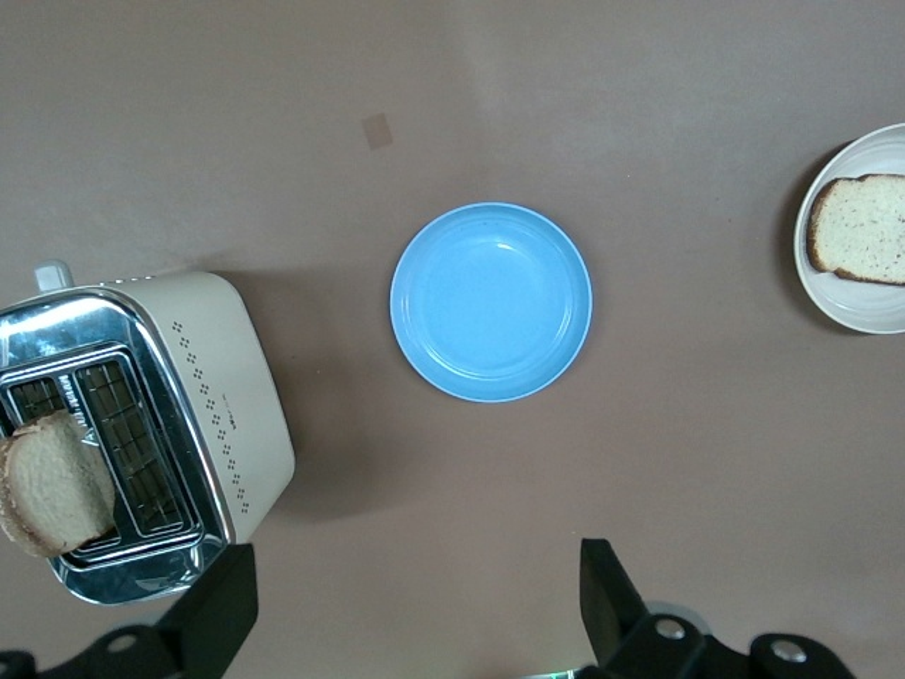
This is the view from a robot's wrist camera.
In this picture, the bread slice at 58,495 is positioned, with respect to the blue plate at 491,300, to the left.
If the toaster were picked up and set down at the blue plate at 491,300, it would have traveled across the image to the right.
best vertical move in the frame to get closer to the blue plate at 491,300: up
